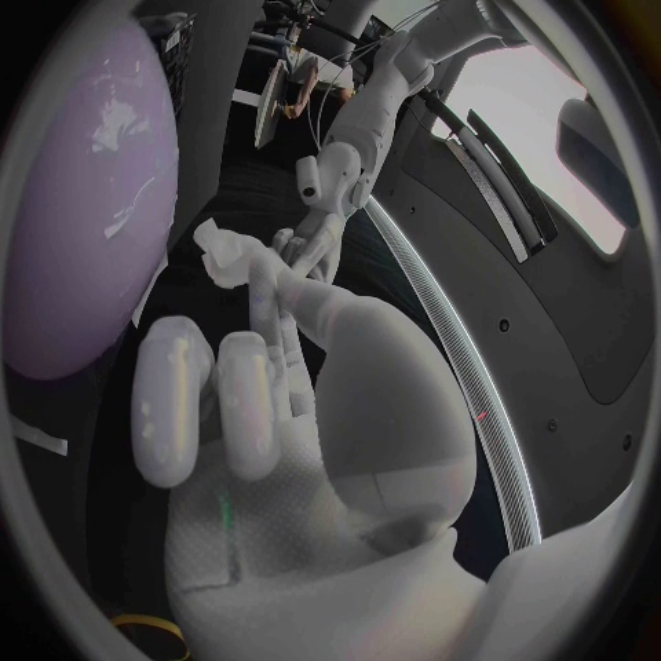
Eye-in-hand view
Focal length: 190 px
Q1. Estimate depth: point 197,164. I need it in millimeters.
A1. 336 millimetres

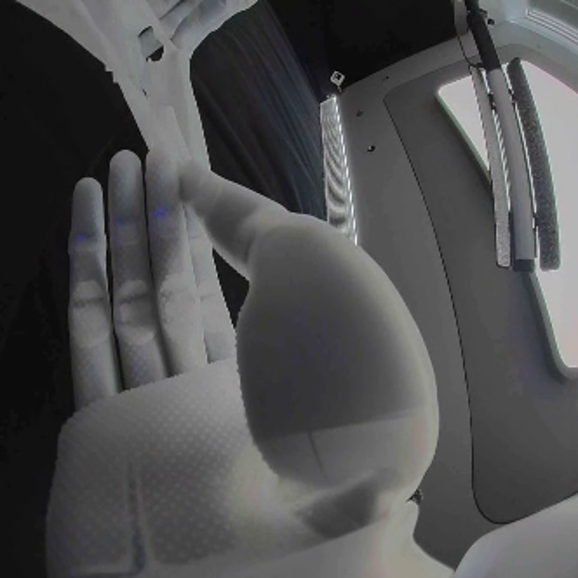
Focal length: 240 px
Q2. Estimate depth: point 404,134. I need it in millimeters.
A2. 1677 millimetres

